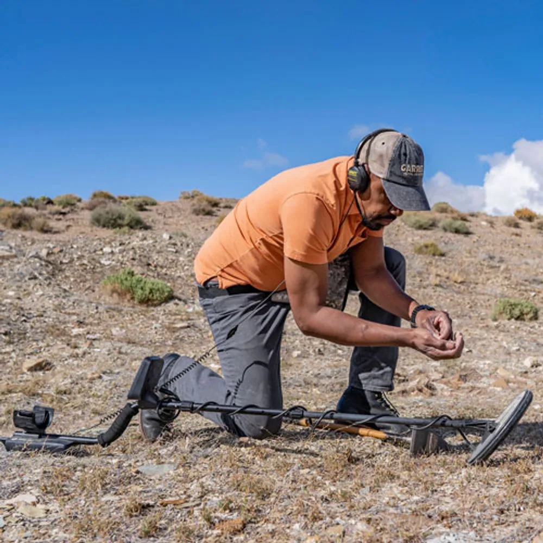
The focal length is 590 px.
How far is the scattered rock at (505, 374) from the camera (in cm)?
518.0
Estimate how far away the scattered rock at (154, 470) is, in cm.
281.1
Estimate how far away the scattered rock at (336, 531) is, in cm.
210.5
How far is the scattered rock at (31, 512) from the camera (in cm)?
236.3
